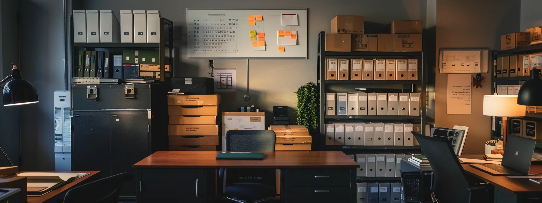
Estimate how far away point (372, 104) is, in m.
3.768
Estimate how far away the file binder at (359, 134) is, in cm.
380.9
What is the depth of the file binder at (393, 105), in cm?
377.7
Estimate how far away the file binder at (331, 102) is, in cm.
380.3
